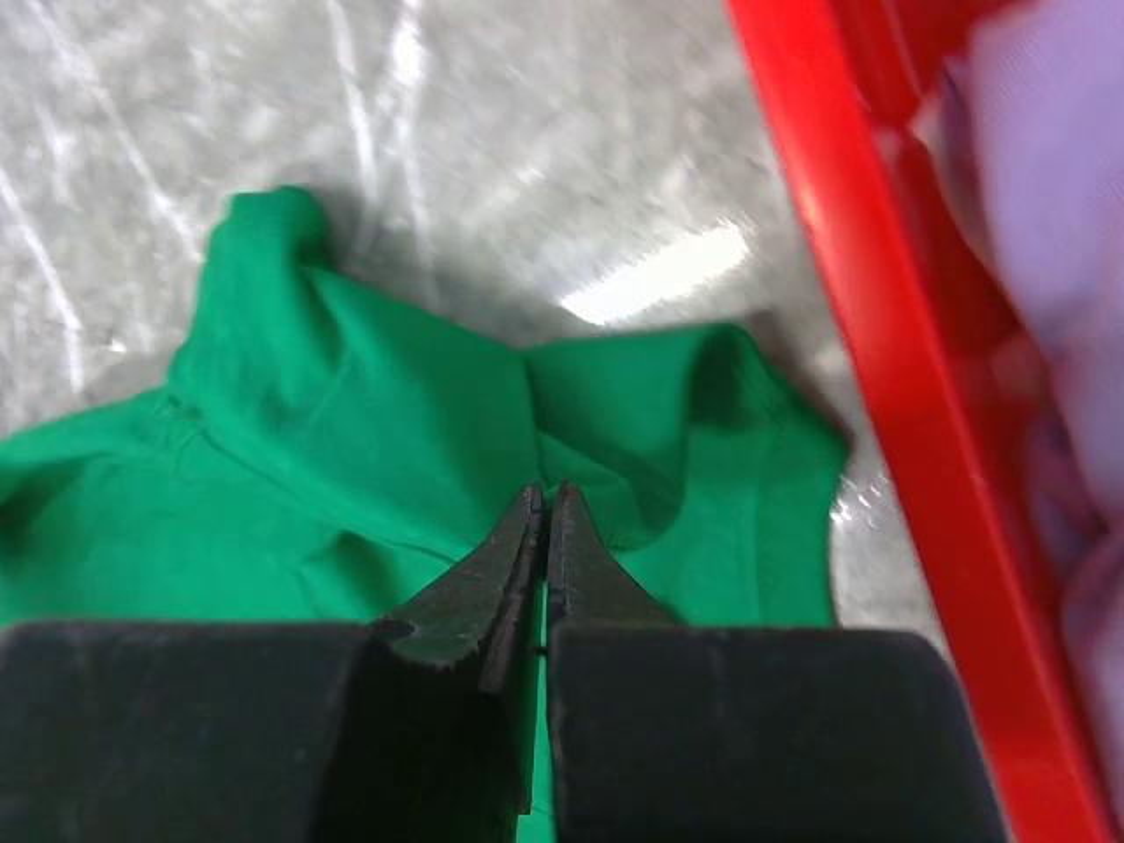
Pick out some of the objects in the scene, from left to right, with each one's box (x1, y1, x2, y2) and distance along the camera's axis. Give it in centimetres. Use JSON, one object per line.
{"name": "green cloth", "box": [0, 188, 845, 625], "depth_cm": 23.9}
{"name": "red plastic bin", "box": [729, 0, 1115, 843], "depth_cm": 10.3}
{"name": "purple cloth", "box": [952, 0, 1124, 827], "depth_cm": 11.2}

